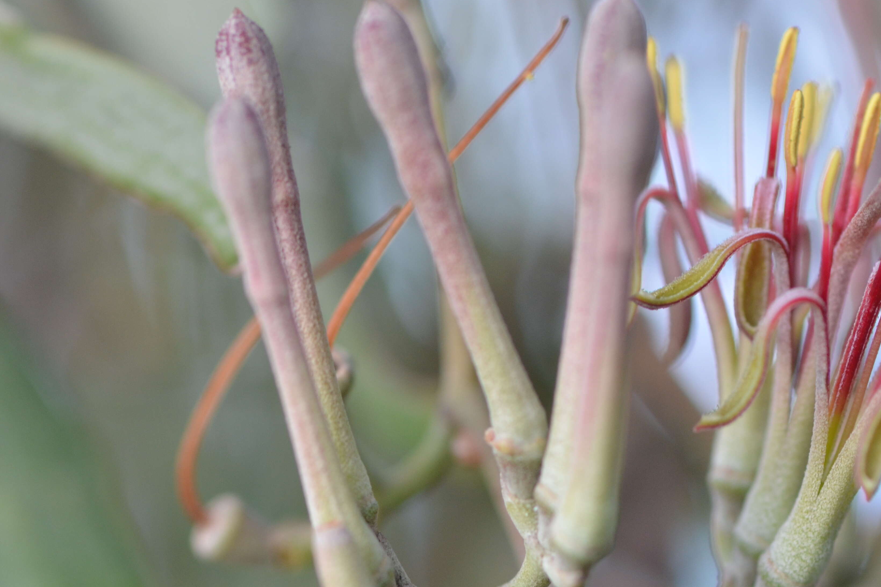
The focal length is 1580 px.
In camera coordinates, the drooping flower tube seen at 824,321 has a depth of 3 inches.
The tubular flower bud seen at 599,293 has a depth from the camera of 3 inches.
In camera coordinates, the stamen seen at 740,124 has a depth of 3 inches.
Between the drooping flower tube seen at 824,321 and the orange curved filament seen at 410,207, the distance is 1 inch.
